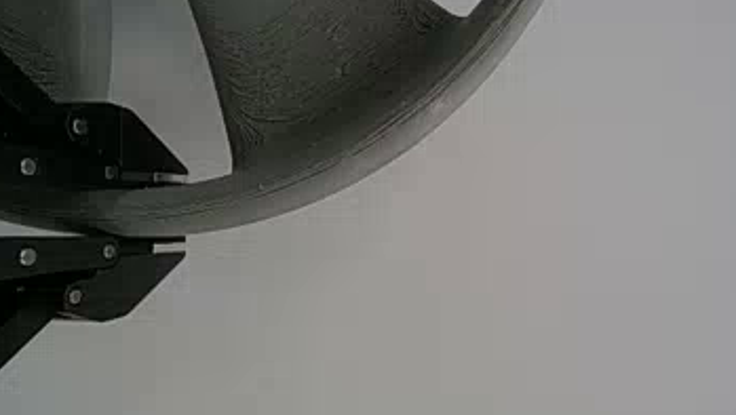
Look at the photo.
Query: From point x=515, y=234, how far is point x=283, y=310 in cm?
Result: 12.7
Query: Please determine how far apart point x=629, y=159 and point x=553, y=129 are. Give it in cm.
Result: 4.2
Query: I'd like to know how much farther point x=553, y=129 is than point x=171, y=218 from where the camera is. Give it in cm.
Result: 11.0
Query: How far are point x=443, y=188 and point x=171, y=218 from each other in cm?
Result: 14.6
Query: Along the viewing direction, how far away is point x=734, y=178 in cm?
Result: 23.2
